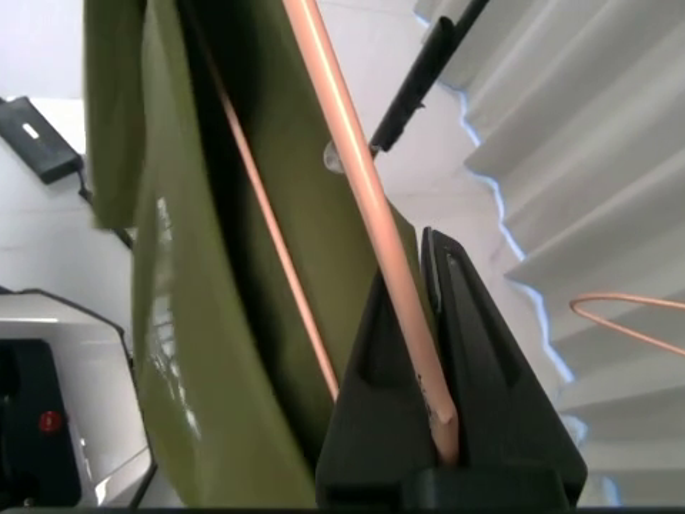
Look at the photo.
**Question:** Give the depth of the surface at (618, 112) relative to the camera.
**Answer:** It's 42 in away.

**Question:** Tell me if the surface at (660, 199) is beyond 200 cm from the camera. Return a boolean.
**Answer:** false

